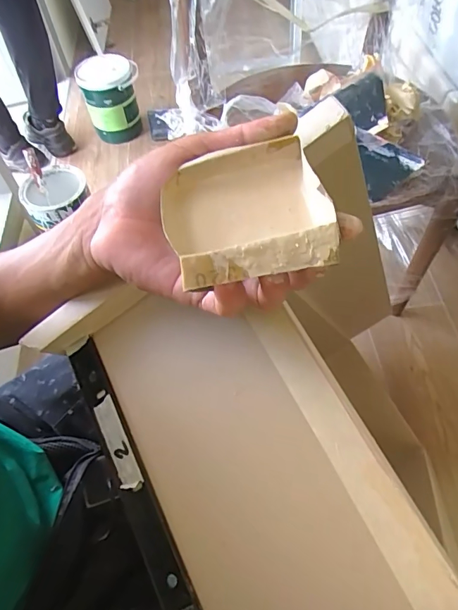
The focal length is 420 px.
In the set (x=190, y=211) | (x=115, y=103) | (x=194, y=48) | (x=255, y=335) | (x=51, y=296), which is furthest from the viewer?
(x=115, y=103)

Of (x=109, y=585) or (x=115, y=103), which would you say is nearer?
(x=109, y=585)

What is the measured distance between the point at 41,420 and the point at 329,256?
0.476 m

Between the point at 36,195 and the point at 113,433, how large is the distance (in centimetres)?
95.3

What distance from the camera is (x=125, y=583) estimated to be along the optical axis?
1.482 ft

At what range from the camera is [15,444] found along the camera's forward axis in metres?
0.496

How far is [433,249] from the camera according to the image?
31.75 inches

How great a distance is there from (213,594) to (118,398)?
146mm

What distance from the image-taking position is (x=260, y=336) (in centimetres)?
28.7

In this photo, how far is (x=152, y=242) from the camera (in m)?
0.261

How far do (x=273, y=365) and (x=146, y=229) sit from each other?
0.120 m

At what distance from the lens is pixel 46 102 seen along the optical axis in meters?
1.322

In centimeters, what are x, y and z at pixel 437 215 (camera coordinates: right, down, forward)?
(36.2, -15.5, 73.2)

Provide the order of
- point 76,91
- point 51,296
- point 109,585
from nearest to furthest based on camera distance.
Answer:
1. point 51,296
2. point 109,585
3. point 76,91

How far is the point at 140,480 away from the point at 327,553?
0.134m

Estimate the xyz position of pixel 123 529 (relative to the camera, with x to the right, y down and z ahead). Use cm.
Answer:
(-12.0, 25.7, 48.2)

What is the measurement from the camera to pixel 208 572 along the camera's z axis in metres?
0.273

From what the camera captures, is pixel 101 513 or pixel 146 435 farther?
pixel 101 513

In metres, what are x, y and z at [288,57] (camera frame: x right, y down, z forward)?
(0.122, -0.506, 0.861)

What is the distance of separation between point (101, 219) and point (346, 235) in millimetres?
158

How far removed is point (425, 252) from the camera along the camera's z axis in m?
0.815

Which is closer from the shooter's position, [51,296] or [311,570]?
[311,570]

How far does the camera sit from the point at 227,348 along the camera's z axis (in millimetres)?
294
